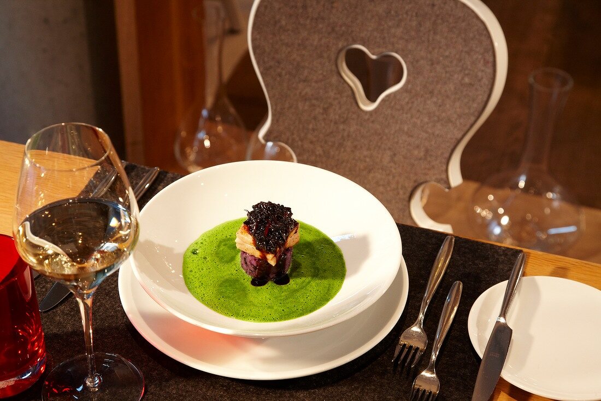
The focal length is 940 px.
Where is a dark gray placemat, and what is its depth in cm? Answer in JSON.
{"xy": [320, 385], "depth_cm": 82.8}
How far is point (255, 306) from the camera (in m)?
0.87
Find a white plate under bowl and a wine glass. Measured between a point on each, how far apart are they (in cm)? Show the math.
White plate under bowl: pixel (260, 349), depth ~ 84.8 cm
Wine glass: pixel (77, 240), depth ~ 78.4 cm
Gap in the image plane ~ 18.0 cm
Depth gap = 84.8 - 78.4 = 6.4 cm
Straight-line distance = sqrt(gap in the image plane**2 + depth gap**2) = sqrt(18.0**2 + 6.4**2) = 19.1 cm
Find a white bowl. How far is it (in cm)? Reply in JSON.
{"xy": [239, 195], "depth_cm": 100.6}
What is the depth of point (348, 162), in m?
1.36
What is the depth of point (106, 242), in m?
0.79
